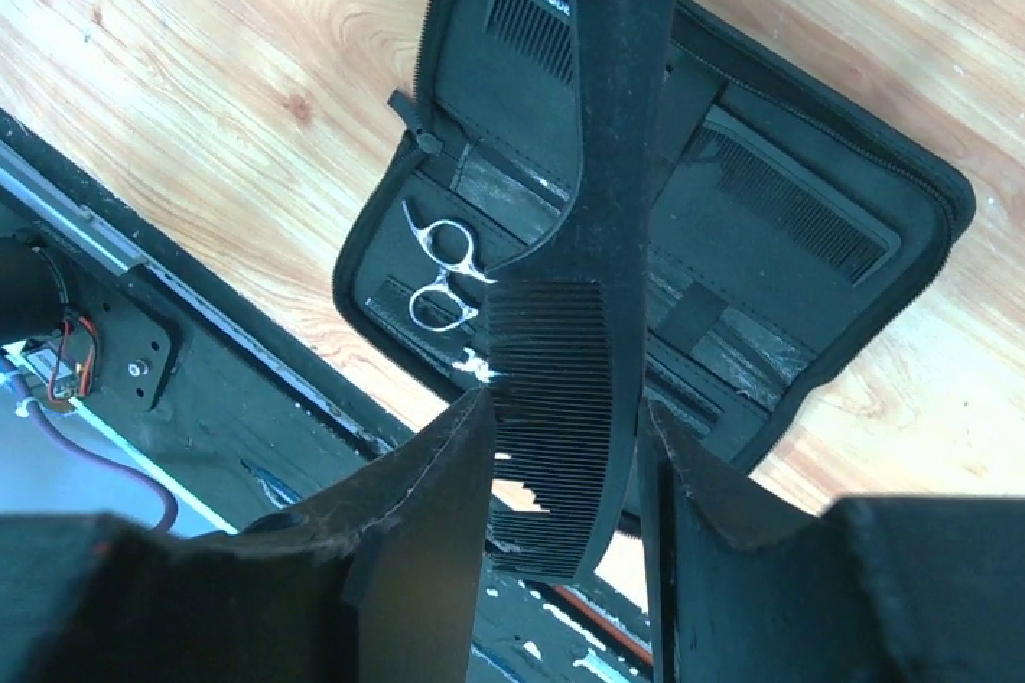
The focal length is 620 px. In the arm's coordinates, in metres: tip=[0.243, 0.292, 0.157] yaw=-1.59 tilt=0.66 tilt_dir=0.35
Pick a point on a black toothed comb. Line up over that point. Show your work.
Black toothed comb: pixel (563, 308)
Going straight down, the gripper lands at: (565, 407)
Error right in the picture ~ 0.002 m
Error up in the picture ~ 0.025 m
Picture right, in the arm's axes = (cos(yaw), sin(yaw)) = (cos(-1.59), sin(-1.59)) = (-0.019, -1.000)
Picture up, in the arm's axes = (-sin(yaw), cos(yaw)) = (1.000, -0.019)
Move = error right * picture right + error up * picture up = 0.002 * (-0.019, -1.000) + 0.025 * (1.000, -0.019) = (0.025, -0.002) m
New position = tip + move = (0.243, 0.292) + (0.025, -0.002) = (0.268, 0.290) m
Length of the move = sqrt(0.025**2 + (-0.002)**2) = 0.025 m
Lined up to begin with (within 0.02 m)? 0.025 >= 0.02, so no
